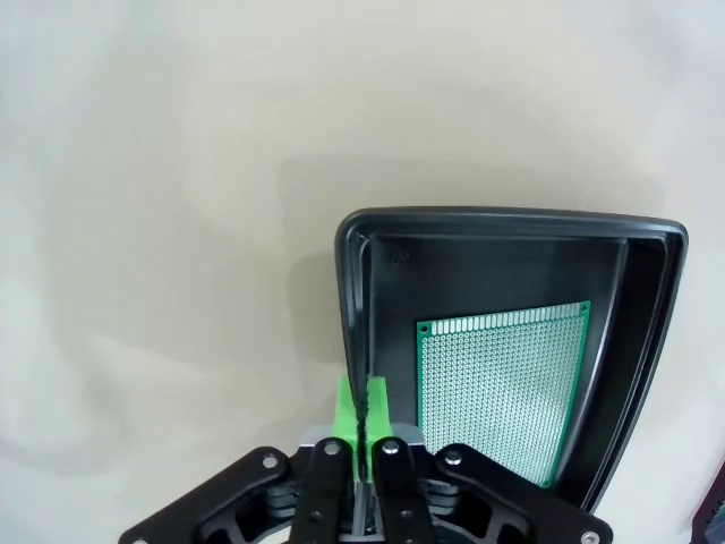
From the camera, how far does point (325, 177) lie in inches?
5.56

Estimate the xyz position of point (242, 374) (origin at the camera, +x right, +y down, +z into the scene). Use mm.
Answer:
(-51, 42, 166)

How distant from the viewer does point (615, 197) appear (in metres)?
0.15

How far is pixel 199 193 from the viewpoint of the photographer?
14.0 centimetres

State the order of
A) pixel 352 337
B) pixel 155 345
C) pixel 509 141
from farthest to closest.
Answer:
1. pixel 155 345
2. pixel 509 141
3. pixel 352 337

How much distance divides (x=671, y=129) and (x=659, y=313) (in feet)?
0.27

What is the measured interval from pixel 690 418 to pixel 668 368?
0.223 feet

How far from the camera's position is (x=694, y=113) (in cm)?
13.5

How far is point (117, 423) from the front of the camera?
174mm

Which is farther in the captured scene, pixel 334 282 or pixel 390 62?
pixel 334 282

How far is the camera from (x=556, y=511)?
0.08 meters

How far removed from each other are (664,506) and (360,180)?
1.175ft

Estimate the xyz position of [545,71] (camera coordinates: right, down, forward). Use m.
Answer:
(0.069, -0.078, 0.130)

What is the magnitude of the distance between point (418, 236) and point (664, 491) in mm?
300

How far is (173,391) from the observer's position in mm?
168

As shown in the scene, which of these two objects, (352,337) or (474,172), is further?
(474,172)

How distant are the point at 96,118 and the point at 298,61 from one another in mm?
83

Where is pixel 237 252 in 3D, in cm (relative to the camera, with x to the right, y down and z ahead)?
(-4.7, -0.9, 14.9)

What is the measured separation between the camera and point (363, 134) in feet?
0.45

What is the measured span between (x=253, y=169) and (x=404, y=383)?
10.6 centimetres

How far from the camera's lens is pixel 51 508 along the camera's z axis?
20.2 cm

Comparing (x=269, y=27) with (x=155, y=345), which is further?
(x=155, y=345)

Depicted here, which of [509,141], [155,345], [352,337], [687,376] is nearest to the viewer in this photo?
[352,337]
